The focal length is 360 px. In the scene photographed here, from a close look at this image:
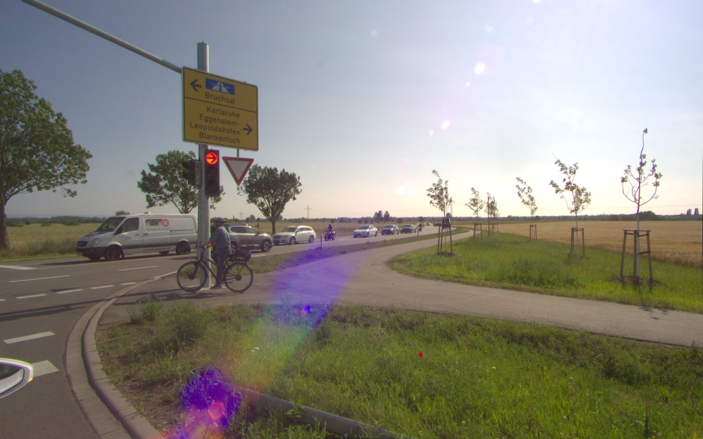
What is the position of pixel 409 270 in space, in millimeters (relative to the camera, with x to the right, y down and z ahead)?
(2260, 1697, 14235)

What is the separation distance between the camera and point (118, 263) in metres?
15.6

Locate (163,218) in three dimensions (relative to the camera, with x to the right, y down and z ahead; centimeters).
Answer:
(-1031, -37, 1964)

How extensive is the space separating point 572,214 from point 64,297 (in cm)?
2455

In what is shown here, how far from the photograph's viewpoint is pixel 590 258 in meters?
20.1

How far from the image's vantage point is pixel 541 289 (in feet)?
33.4

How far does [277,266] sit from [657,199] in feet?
45.2

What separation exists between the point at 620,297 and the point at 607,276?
5143mm

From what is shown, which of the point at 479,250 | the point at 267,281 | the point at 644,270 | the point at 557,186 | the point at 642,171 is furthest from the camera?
the point at 479,250

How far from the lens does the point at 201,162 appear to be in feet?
126

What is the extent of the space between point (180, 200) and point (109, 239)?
943 inches

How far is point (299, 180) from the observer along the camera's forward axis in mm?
51878

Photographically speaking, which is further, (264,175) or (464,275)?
(264,175)

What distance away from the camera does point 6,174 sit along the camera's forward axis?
89.7 feet

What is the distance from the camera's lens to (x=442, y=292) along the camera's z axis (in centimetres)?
961

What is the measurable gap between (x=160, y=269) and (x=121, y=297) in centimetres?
578

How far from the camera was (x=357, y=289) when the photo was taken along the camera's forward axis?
9.74 meters

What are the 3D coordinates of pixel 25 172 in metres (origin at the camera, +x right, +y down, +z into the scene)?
(-22.95, -3.64, 25.29)

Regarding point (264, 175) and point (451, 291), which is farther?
point (264, 175)

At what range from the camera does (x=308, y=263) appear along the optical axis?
1654cm

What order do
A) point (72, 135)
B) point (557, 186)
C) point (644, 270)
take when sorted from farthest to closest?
point (72, 135), point (557, 186), point (644, 270)

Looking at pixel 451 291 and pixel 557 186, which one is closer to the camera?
pixel 451 291

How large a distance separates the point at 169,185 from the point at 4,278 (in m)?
30.6
